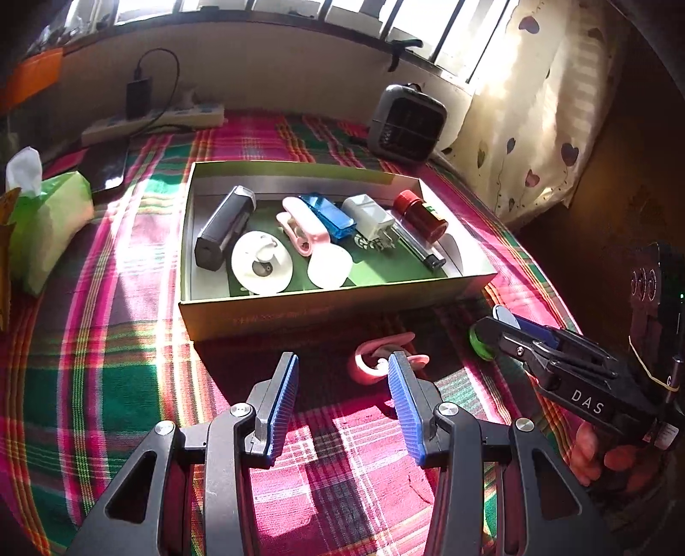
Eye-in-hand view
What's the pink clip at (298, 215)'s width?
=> 26 mm
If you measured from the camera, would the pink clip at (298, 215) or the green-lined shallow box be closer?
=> the green-lined shallow box
